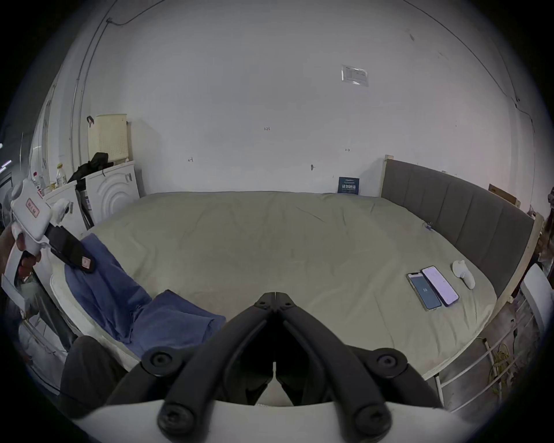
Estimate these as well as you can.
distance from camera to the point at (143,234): 564 mm
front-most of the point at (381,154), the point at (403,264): the point at (403,264)
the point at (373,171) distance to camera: 1141 mm
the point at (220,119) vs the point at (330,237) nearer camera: the point at (330,237)
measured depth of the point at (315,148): 1108 mm
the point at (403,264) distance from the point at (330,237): 278 mm
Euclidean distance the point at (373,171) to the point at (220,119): 1266 mm
